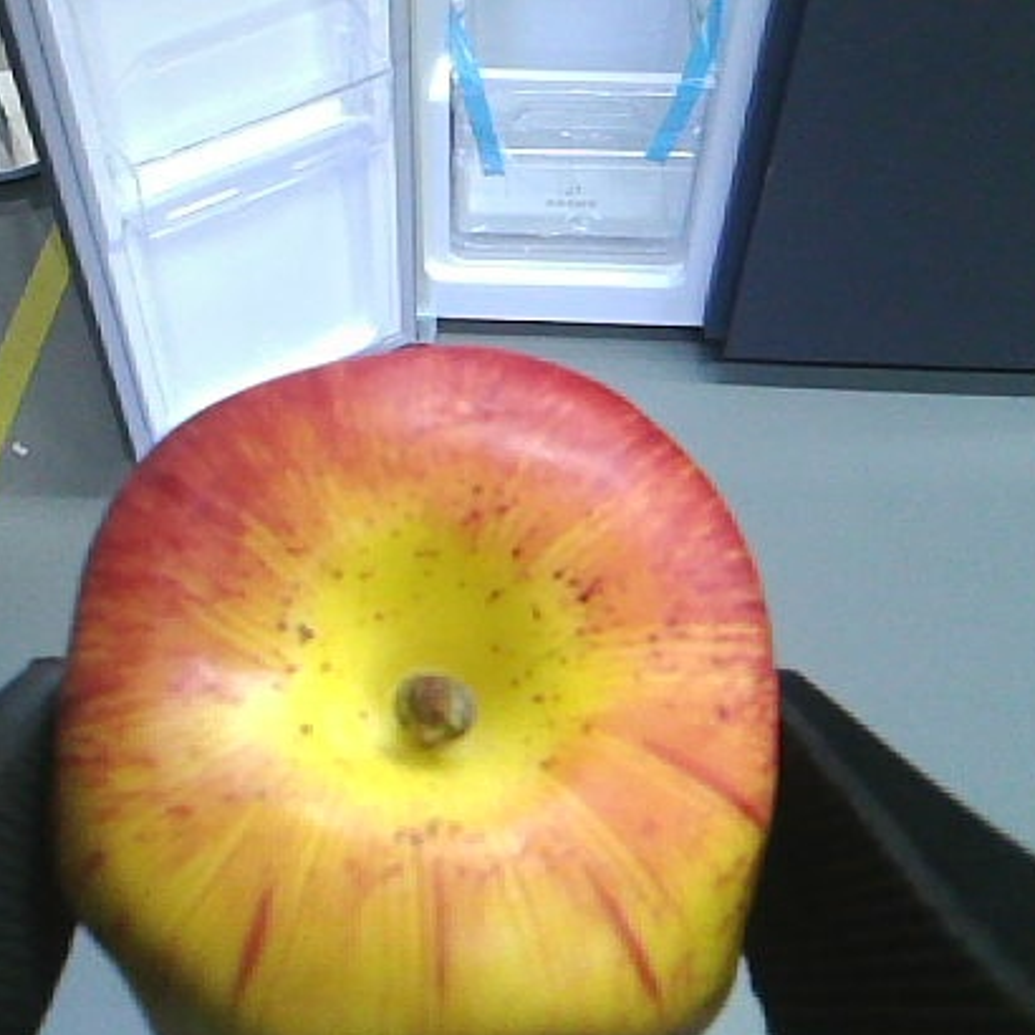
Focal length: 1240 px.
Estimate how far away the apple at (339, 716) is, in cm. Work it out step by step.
Actual size ≈ 5.9 cm
Edges: (60, 720), (777, 711)
Apparent size = √((777 − 60)² + (720 − 711)²) = 717 px
Distance = focal length × actual size / apparent size = 1240 × 5.9 / 717 = 10.2 cm
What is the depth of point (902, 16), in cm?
118.9
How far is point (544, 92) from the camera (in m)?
1.407
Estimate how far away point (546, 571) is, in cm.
11.1
